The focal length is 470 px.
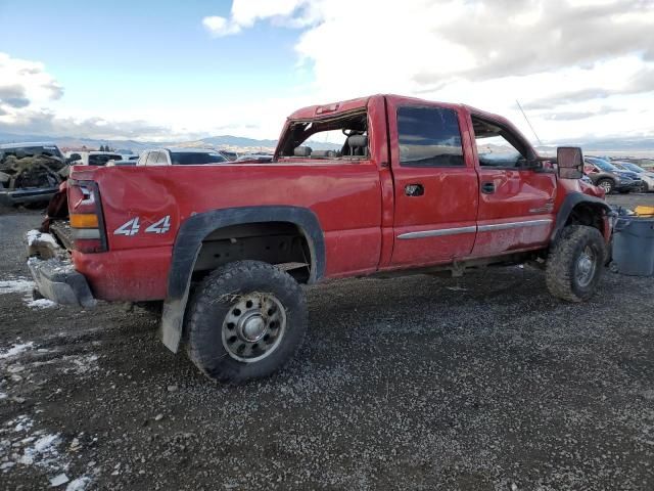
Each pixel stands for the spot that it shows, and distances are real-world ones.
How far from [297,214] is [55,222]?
2094 millimetres

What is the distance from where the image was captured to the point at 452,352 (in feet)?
11.7

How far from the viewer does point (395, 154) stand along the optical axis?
11.6ft

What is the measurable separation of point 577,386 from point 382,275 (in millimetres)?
1587

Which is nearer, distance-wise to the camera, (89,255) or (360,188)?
(89,255)

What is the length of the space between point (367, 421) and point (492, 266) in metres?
2.76

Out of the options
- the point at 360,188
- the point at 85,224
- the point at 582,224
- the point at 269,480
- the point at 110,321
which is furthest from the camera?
the point at 582,224

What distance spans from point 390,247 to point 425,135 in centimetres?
97

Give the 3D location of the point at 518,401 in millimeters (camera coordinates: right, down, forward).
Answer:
(1173, 954, 2859)

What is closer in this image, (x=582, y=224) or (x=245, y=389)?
(x=245, y=389)

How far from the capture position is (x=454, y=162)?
3.91 metres

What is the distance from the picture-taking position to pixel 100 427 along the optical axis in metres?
2.54

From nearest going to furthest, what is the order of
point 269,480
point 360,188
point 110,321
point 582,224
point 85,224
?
point 269,480
point 85,224
point 360,188
point 110,321
point 582,224

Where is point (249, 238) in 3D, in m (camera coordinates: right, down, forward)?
(-0.56, -0.05, 3.37)

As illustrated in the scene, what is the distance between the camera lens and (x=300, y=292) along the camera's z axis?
3.15 meters

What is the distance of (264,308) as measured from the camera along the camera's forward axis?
3.03 m

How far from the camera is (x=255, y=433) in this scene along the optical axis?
2.52 meters

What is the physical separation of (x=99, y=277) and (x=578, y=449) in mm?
2720

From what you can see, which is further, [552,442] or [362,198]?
[362,198]

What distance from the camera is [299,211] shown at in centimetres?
310

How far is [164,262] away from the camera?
8.96 ft

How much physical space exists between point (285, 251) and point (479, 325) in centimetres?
190

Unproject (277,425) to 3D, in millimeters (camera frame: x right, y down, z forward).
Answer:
(-276, 999, 2600)
